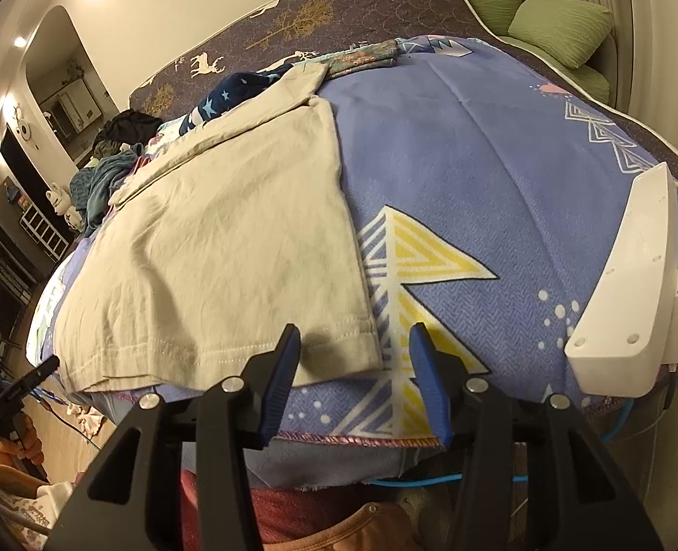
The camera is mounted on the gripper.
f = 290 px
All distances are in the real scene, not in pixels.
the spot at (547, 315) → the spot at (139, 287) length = 262 millimetres
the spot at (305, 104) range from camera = 351 millimetres
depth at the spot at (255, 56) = 1037 millimetres
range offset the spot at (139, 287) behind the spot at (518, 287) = 57 millimetres
